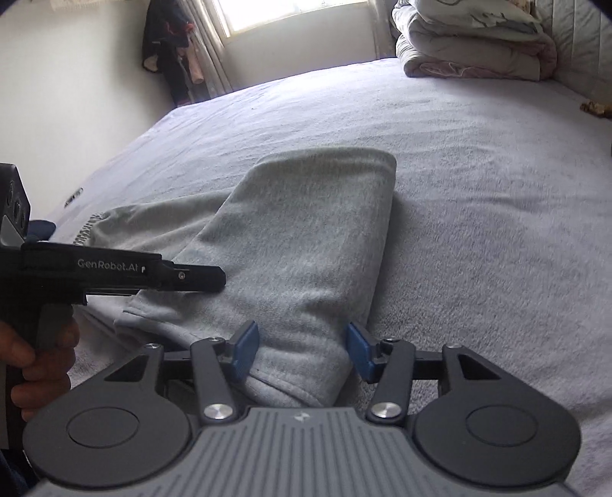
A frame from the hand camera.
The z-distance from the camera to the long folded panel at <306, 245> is 19.9cm.
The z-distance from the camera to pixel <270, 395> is 11.3cm.
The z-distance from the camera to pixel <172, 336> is 14.2cm.
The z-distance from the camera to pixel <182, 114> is 138.4cm.
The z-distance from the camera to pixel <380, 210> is 21.4cm.
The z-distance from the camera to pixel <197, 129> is 85.8cm.
